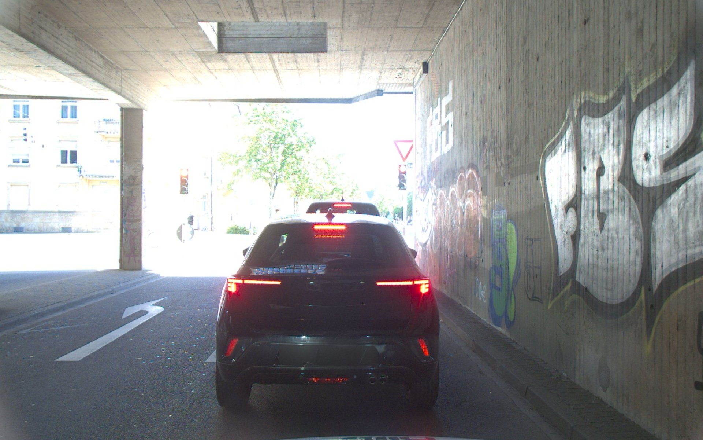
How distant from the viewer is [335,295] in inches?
166

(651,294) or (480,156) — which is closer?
(651,294)

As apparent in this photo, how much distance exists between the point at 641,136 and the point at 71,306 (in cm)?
885

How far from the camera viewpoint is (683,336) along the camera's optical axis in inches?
148

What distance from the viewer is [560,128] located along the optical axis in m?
5.85

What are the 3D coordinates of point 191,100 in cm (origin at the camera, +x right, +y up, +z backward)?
(-487, 325, -1735)

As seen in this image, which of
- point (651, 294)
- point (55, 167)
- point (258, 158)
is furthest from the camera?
point (258, 158)

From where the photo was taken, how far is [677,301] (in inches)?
149

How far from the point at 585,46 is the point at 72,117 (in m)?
49.5

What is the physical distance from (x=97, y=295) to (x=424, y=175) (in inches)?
304

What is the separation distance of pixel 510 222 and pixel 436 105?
5807mm

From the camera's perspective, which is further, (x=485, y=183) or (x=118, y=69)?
(x=118, y=69)

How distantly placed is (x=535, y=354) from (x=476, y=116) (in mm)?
3991

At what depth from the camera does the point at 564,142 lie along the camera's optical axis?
5670 millimetres

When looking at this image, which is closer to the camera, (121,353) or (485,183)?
(121,353)

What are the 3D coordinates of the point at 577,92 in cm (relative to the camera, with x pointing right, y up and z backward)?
(202, 108, -540)

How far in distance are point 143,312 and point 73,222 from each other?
138 feet

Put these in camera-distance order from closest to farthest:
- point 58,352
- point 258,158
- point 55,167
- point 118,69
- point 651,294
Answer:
point 651,294 → point 58,352 → point 118,69 → point 55,167 → point 258,158

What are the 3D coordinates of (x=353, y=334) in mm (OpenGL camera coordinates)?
(-25, -793, -4188)

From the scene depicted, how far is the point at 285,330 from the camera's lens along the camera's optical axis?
428 centimetres

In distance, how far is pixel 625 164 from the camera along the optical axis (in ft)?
14.8

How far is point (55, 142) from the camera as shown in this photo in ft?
154

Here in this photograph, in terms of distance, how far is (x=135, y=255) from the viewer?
15284 millimetres
